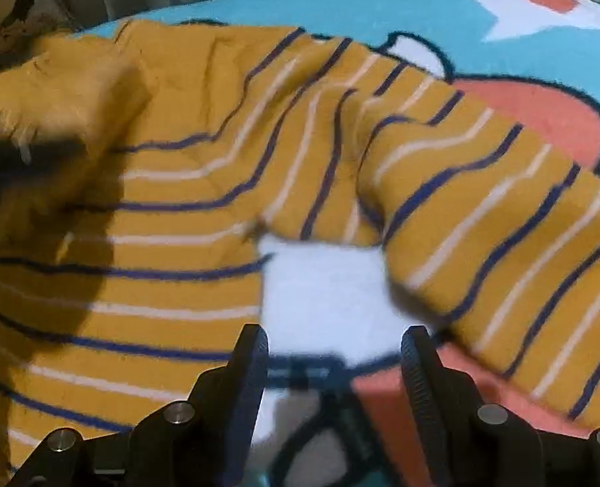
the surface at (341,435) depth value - 6.3 in
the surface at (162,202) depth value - 8.6 in
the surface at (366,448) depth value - 6.2 in
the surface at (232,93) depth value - 9.5 in
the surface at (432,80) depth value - 9.0 in
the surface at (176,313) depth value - 7.5 in
